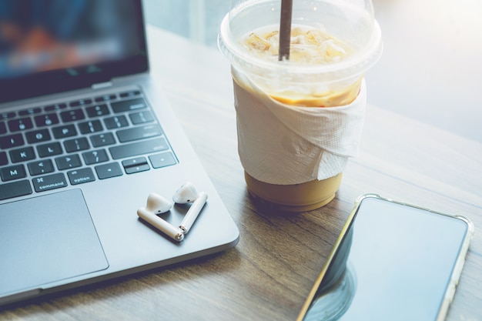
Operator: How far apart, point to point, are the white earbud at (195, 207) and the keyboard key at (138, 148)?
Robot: 3.3 inches
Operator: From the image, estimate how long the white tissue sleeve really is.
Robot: 3.1 inches
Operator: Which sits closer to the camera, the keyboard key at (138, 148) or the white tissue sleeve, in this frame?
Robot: the white tissue sleeve
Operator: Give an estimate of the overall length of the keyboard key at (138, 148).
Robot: 1.7 inches
